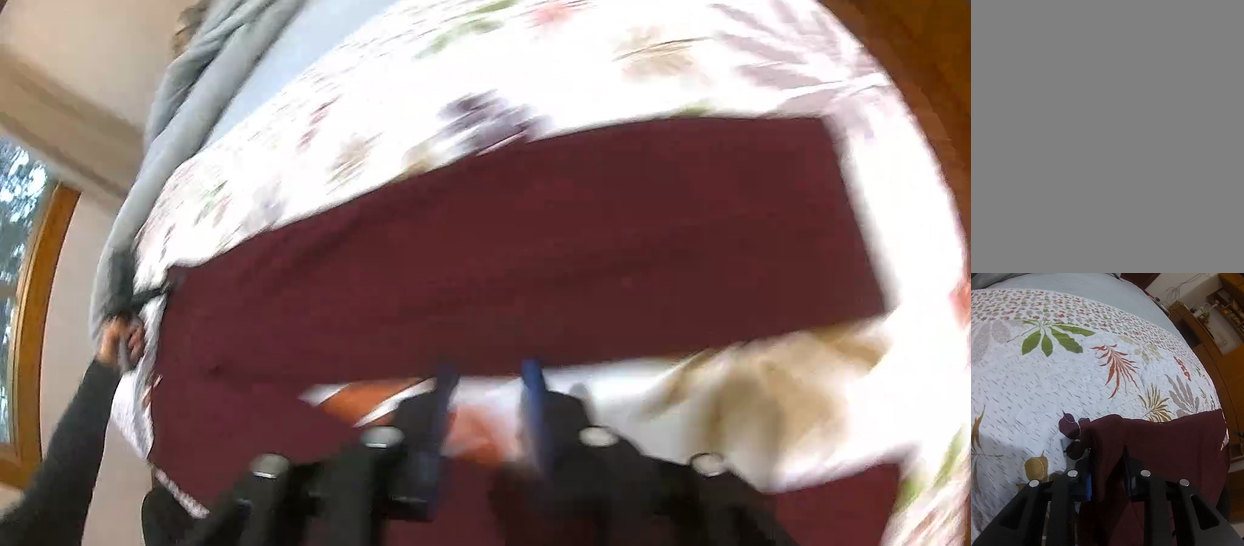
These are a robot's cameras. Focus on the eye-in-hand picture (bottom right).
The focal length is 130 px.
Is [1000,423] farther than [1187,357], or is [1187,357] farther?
[1187,357]

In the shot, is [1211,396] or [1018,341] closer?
[1018,341]

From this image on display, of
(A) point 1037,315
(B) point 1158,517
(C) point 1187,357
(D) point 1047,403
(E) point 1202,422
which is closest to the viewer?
(B) point 1158,517

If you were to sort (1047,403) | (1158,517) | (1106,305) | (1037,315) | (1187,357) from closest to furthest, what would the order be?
(1158,517), (1047,403), (1037,315), (1106,305), (1187,357)

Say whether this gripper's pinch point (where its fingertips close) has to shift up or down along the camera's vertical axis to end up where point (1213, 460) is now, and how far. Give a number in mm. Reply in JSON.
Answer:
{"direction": "down", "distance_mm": 71}

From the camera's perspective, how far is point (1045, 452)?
98 millimetres

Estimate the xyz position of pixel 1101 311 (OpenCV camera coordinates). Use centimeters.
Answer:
(-1.6, -24.9, 26.0)

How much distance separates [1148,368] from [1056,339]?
185 mm

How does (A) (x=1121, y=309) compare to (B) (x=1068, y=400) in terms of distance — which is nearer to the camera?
(B) (x=1068, y=400)

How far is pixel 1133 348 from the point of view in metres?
0.252

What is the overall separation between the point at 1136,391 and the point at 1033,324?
200mm

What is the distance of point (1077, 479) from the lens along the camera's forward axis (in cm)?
6.9

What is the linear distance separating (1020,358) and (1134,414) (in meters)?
0.167

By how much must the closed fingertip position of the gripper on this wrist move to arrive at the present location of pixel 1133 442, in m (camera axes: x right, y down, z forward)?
(0.027, -0.006, 0.005)

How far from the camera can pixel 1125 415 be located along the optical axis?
0.169 metres

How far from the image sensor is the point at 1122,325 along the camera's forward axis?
0.899ft

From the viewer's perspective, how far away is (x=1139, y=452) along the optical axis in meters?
0.136

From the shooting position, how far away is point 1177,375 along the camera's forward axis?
31.5 centimetres

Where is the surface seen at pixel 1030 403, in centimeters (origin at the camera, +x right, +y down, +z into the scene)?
(-7.3, -0.7, 10.7)

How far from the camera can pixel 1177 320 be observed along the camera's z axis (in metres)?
1.538

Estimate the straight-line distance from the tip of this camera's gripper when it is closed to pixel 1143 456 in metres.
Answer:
0.044

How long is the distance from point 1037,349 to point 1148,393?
18.8 cm

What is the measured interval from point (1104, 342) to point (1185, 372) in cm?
30.5

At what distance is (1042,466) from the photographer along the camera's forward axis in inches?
3.61

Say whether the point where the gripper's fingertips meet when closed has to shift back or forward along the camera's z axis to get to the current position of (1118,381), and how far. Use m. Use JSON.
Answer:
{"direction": "forward", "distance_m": 0.059}

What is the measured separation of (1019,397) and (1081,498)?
103mm

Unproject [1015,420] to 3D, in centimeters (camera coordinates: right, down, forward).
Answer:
(-8.1, 0.8, 9.3)
